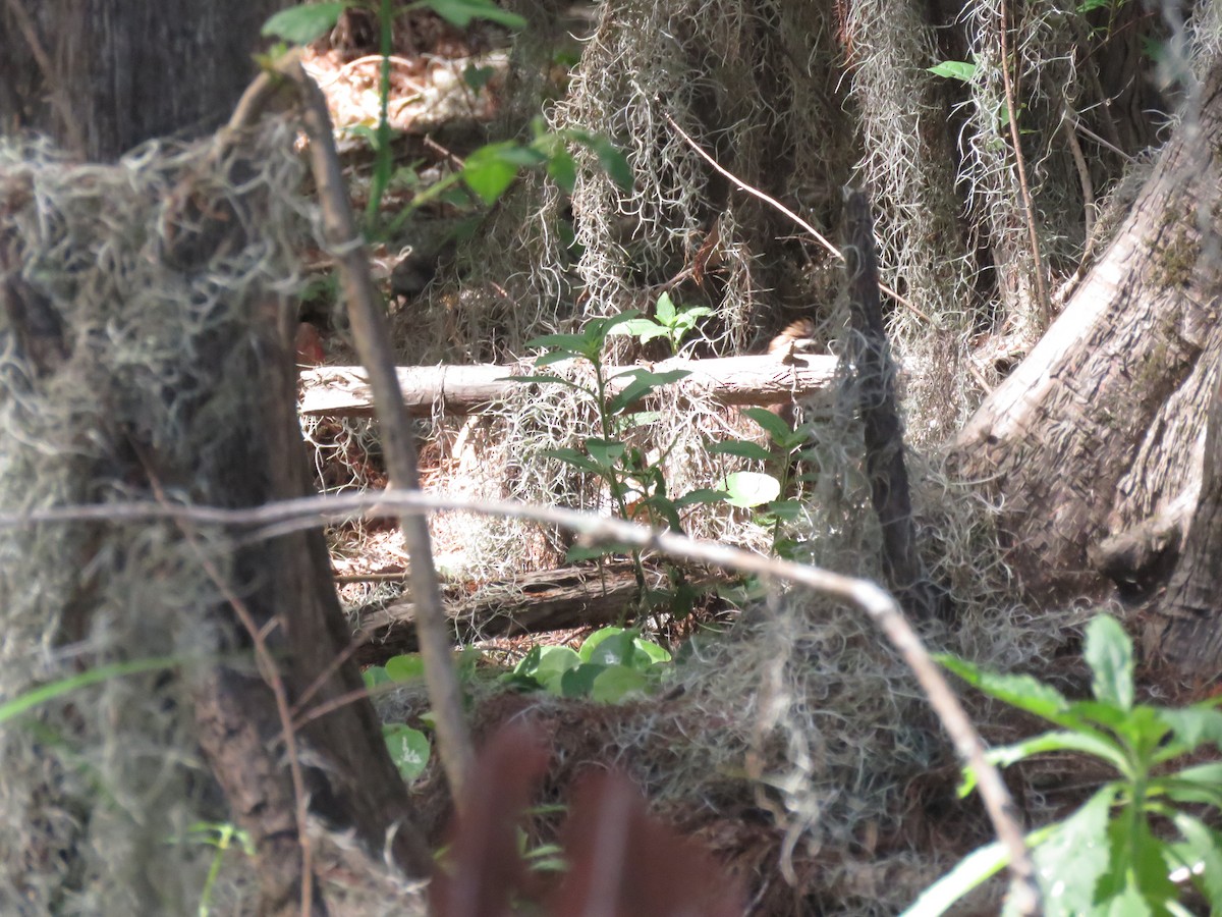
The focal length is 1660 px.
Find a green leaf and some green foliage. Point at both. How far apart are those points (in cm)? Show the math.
Green leaf: pixel (1012, 689), depth ≈ 173.4 cm
Green foliage: pixel (613, 448), depth ≈ 297.1 cm
Gap across the image ≈ 48.7 cm
Depth gap = 297.1 − 173.4 = 123.7 cm
Straight-line distance = √(gap across the image² + depth gap²) = √(48.7² + 123.7²) = 132.9 cm
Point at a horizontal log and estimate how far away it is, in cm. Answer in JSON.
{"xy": [495, 383], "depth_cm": 381.5}
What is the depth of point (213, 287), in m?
1.754
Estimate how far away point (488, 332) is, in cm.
434.7
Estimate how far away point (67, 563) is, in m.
1.741
